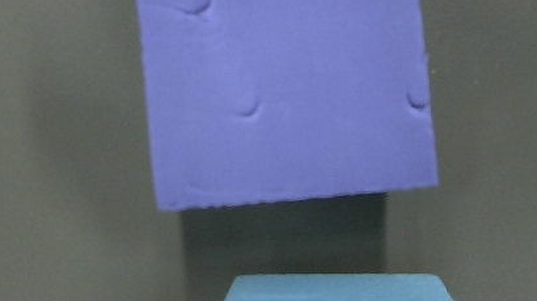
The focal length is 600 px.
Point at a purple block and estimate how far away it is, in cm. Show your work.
Position in the image: (284, 55)
Opposite edges: (146, 73), (424, 48)
Span in pixels = √((424 − 146)² + (73 − 48)²) = 279 px
Actual span ≈ 6.0 cm
Depth = focal length × actual span / span in pixels = 600 × 6.0 / 279 = 12.9 cm
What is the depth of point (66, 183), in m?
0.193
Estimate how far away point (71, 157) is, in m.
0.193
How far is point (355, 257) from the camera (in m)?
0.195
